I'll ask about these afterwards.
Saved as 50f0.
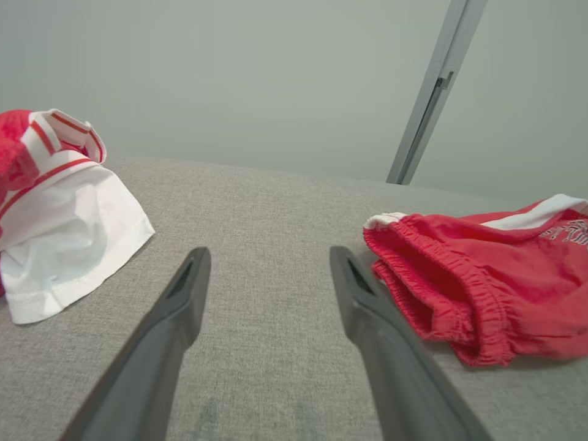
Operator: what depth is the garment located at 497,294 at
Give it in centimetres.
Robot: Around 18.2 cm.
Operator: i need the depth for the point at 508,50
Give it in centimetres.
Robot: The camera is 63.3 cm from the point at 508,50.
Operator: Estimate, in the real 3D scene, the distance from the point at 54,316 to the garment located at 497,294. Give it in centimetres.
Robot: Looks like 27.0 cm.
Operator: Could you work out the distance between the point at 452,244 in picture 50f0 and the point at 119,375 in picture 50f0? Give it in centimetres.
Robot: I get 22.4 cm.
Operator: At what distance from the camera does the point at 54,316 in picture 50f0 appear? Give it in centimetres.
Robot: It's 16.9 cm away.
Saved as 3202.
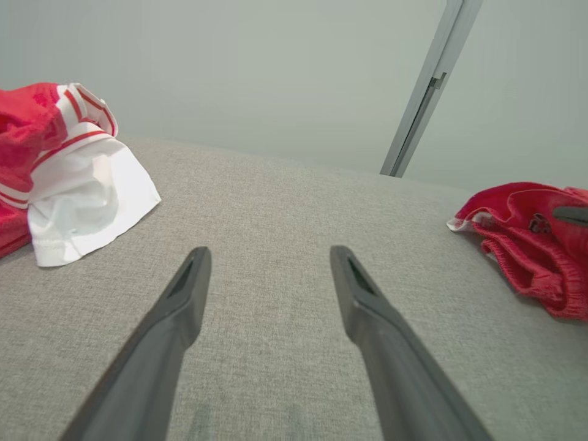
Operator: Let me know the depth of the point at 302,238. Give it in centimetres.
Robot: 27.0 cm.
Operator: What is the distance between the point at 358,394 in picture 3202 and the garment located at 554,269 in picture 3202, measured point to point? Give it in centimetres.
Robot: The distance is about 21.1 cm.
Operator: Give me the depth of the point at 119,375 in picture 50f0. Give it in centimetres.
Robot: Approximately 5.7 cm.
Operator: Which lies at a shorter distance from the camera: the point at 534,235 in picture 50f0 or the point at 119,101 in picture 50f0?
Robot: That would be the point at 534,235 in picture 50f0.
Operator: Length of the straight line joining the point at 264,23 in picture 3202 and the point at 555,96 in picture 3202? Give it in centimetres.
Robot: ~68.4 cm
